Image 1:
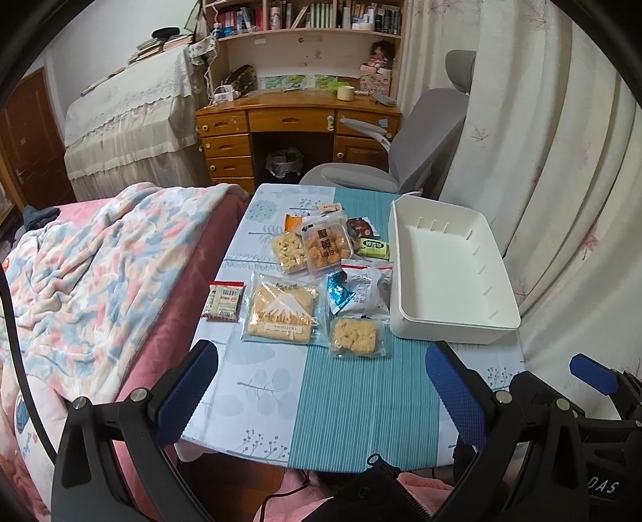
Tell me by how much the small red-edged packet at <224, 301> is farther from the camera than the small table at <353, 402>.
Around 3.8 inches
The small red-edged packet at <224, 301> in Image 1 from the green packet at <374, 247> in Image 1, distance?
Around 12.8 inches
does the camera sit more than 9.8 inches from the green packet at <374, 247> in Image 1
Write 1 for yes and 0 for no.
1
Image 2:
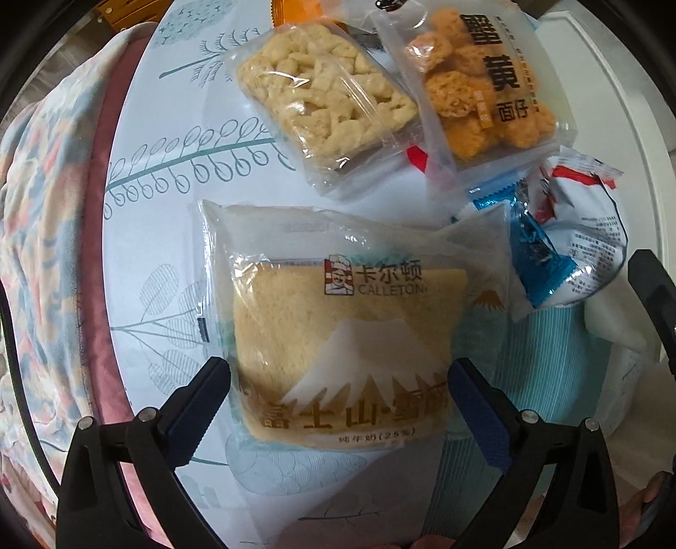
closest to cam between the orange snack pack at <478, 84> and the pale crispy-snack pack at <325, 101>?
The orange snack pack
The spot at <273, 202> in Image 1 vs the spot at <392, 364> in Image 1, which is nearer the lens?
The spot at <392, 364> in Image 1
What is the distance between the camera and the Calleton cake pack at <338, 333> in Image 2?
Around 3.7 inches
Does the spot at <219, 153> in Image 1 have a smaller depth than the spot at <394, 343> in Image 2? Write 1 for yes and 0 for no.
0
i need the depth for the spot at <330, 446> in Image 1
Around 11.4 inches
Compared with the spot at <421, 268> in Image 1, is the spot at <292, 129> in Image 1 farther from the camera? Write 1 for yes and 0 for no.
1
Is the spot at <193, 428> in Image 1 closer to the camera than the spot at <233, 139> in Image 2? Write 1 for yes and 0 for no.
0
